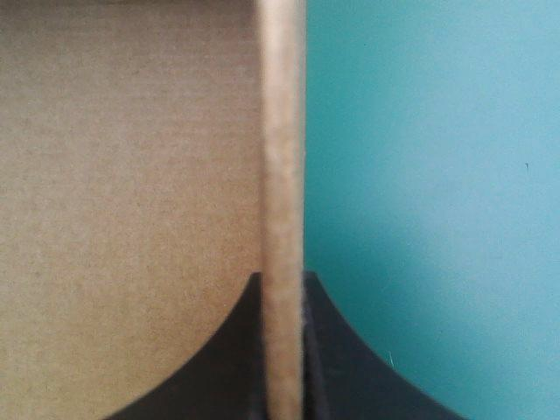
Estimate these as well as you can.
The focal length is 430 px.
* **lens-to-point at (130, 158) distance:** 157 millimetres
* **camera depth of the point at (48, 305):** 164 millimetres
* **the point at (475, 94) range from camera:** 321 millimetres
